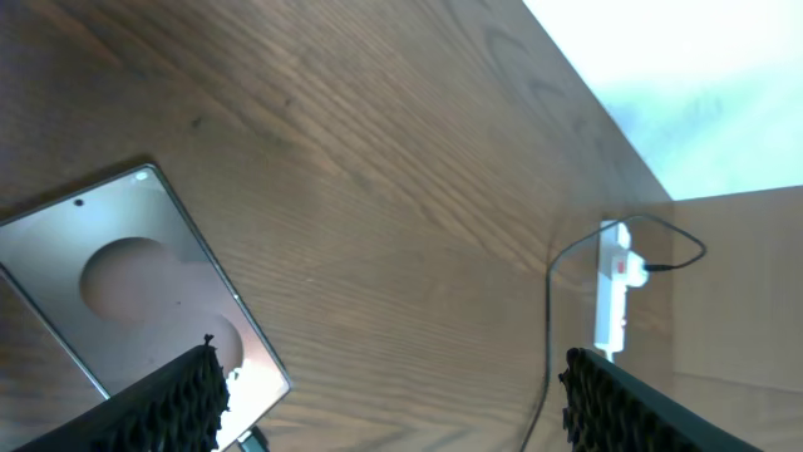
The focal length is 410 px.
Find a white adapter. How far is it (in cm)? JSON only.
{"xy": [622, 274], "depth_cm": 61.3}
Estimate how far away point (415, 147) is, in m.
0.38
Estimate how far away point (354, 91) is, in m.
0.33
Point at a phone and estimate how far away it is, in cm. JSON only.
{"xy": [109, 265], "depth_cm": 20.2}
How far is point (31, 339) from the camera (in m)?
0.19
